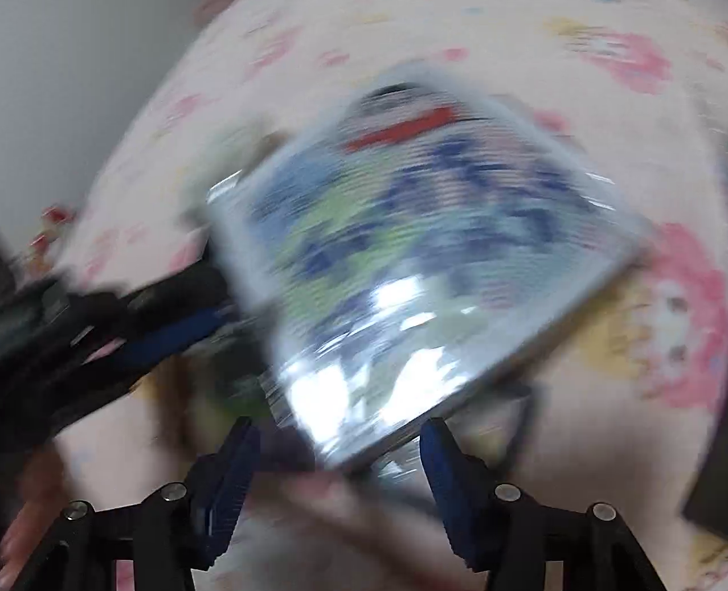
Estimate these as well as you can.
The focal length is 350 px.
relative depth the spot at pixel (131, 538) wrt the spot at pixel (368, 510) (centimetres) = -7.8
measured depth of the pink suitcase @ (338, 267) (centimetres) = Not in this picture.
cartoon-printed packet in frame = True.
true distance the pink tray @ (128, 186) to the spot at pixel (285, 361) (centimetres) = Not in this picture.
